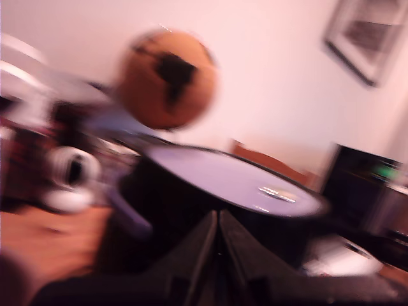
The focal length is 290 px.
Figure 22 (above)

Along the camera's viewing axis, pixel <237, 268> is 86mm out.
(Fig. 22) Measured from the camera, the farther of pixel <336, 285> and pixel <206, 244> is pixel <206, 244>.
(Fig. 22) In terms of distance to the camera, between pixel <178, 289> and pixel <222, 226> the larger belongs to pixel <222, 226>.
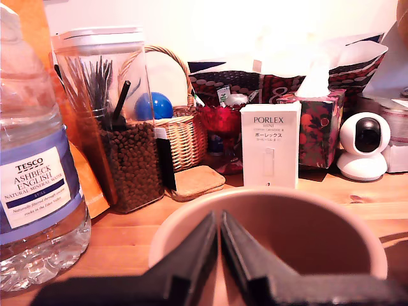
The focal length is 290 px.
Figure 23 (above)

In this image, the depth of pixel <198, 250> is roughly 93mm.
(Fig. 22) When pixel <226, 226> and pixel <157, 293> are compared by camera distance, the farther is pixel <226, 226>.
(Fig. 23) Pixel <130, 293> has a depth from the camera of 54mm.
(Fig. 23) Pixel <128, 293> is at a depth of 54mm.
